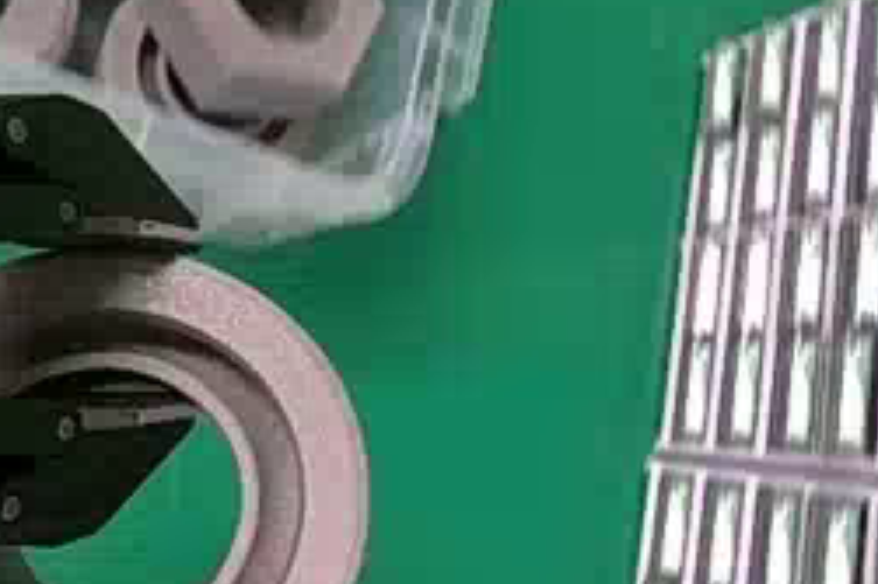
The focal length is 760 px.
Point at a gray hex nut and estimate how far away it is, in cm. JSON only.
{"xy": [264, 1], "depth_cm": 36.1}
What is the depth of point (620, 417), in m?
0.56
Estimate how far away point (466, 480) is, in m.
0.48
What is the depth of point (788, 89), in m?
0.54
